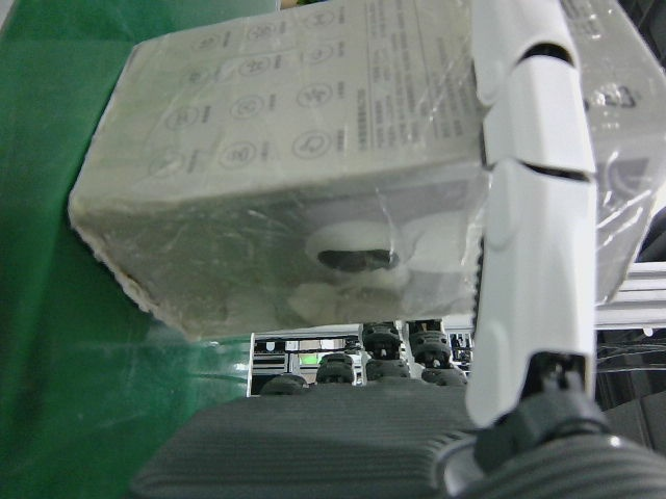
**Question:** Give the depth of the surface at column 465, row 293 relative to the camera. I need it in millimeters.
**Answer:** 136 millimeters

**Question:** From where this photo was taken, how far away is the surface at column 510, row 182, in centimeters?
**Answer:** 7.7 centimeters

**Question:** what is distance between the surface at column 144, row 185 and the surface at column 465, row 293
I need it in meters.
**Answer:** 0.090 meters

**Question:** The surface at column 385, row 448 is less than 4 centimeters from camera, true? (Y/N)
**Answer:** N

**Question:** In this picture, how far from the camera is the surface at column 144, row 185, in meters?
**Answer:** 0.115 meters

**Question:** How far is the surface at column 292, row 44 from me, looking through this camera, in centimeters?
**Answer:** 15.2 centimeters

